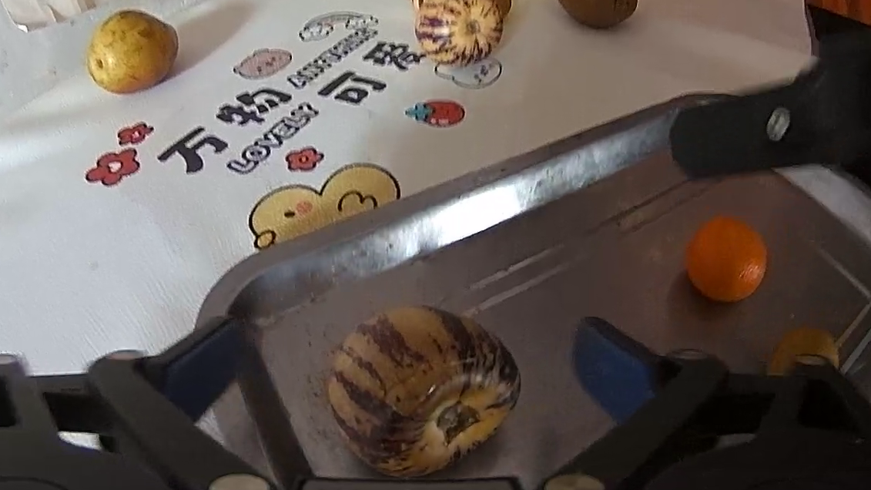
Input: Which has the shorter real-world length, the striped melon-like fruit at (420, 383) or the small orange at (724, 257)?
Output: small orange
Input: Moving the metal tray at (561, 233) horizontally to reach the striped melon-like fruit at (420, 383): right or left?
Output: left
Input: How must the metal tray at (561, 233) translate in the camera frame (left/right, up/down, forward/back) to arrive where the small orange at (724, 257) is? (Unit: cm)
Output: right: 5.5, then down: 0.7, then back: 4.4
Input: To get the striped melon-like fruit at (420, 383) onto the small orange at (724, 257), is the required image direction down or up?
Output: up
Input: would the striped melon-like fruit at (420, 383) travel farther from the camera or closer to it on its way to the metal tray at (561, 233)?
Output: farther
